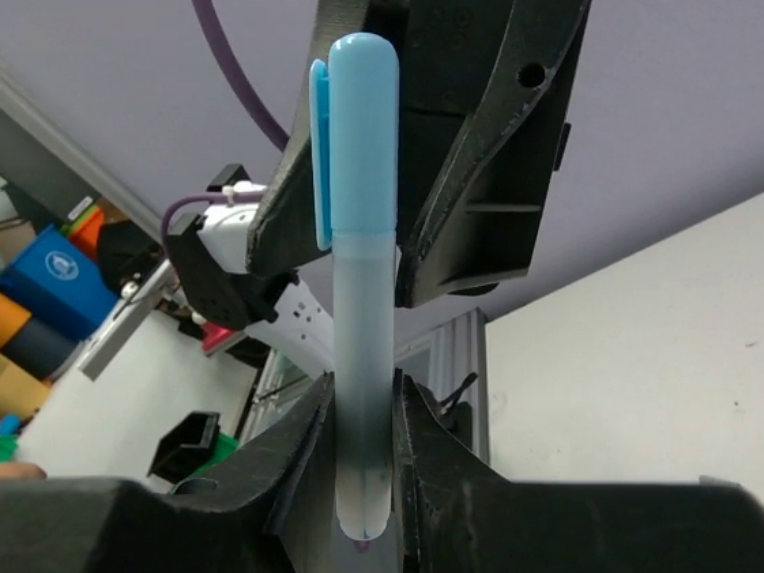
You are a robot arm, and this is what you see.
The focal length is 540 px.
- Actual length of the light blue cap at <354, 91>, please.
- ~4.0 cm
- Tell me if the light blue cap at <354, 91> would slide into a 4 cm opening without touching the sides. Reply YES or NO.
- YES
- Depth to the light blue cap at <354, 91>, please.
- ~11.1 cm
